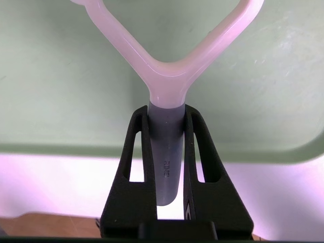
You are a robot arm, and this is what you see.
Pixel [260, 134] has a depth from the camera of 8.1 inches.
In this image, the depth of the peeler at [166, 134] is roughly 4.6 inches.
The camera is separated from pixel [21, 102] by 8.0 inches.
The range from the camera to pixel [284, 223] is 11.0 inches.
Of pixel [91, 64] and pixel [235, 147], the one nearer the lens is pixel [91, 64].
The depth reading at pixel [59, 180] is 10.7 inches.
